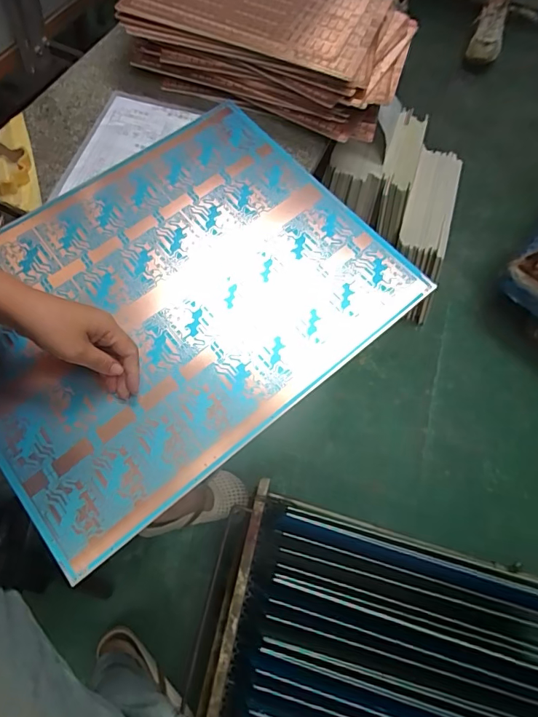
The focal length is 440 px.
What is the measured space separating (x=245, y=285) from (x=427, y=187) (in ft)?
2.347

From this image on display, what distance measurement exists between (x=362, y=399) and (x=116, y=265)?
0.707m

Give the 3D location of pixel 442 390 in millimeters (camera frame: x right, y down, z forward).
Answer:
(386, 64, 1132)

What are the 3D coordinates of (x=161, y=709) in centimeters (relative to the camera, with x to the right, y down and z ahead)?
(-11.5, 35.4, 46.3)

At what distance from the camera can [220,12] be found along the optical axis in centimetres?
57.7

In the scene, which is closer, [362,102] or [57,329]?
[57,329]

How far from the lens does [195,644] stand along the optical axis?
768 millimetres

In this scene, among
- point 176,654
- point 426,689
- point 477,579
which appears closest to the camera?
point 426,689

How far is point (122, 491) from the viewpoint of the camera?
42.4 centimetres

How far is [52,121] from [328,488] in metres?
0.826

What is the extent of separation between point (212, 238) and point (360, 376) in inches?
24.95

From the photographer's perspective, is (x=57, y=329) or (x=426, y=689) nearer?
(x=57, y=329)

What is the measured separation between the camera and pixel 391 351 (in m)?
1.133

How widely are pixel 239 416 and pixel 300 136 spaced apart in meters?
0.433

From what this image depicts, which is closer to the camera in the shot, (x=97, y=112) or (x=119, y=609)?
(x=97, y=112)

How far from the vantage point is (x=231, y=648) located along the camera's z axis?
2.049 feet

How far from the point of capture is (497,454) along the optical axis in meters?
1.087

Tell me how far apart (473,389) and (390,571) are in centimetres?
70.4

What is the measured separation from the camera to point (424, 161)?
108.4cm

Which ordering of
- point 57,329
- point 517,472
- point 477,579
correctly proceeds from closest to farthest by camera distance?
point 57,329 < point 477,579 < point 517,472

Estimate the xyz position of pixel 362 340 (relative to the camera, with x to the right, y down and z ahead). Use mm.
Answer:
(95, -25, 514)

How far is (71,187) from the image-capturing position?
508mm

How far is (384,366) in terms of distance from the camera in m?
1.114
